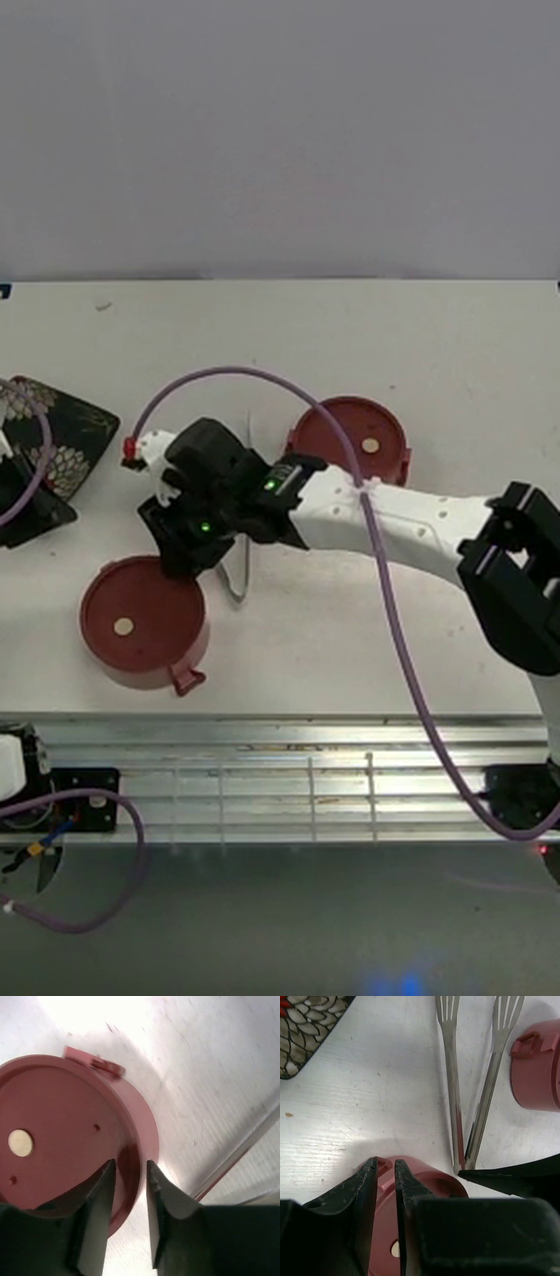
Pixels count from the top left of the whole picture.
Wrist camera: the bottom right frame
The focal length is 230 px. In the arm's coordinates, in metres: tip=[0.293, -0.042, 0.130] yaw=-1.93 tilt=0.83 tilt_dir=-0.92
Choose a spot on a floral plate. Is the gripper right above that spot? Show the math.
Floral plate: at (281, 1046)
Going straight down, the gripper lands at: (334, 1134)
Gap right in the picture ≈ -0.047 m
Gap up in the picture ≈ 0.086 m
Picture right, in the arm's axes = (cos(yaw), sin(yaw)) = (cos(-1.93), sin(-1.93)) = (-0.352, -0.936)
Picture up, in the arm's axes = (-sin(yaw), cos(yaw)) = (0.936, -0.352)
Move = gap right · picture right + gap up · picture up = -0.047 · (-0.352, -0.936) + 0.086 · (0.936, -0.352) = (0.097, 0.014) m
Target = tip + move = (0.293, -0.042) + (0.097, 0.014) = (0.390, -0.028) m
Distance to move = √(0.097² + 0.014²) = 0.098 m
Lined up (within 0.02 m)? 0.098 ≥ 0.02, so no
